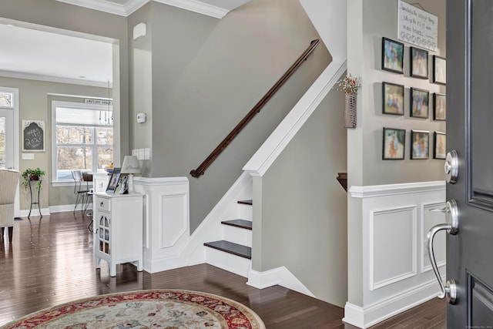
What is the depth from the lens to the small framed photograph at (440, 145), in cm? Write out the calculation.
Edges: (439, 131), (439, 159)
Physical span parallel to the image plane ≈ 23.7 cm
Span in the image = 159 - 131 = 28 px
Focal length ≈ 400 px
Distance = focal length × physical span / span in the image = 400 × 23.7 / 28 = 338.6 cm
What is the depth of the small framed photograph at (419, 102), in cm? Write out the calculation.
Edges: (419, 88), (419, 118)
Physical span parallel to the image plane ≈ 24.0 cm
Span in the image = 118 - 88 = 30 px
Distance = focal length × physical span / span in the image = 400 × 24.0 / 30 = 320.0 cm
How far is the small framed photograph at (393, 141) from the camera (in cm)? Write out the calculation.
Edges: (393, 128), (393, 160)
Physical span parallel to the image plane ≈ 24.1 cm
Span in the image = 160 - 128 = 32 px
Distance = focal length × physical span / span in the image = 400 × 24.1 / 32 = 301.2 cm
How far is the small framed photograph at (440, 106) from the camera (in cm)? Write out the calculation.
Edges: (439, 93), (439, 120)
Physical span parallel to the image plane ≈ 23.7 cm
Span in the image = 120 - 93 = 27 px
Distance = focal length × physical span / span in the image = 400 × 23.7 / 27 = 351.1 cm
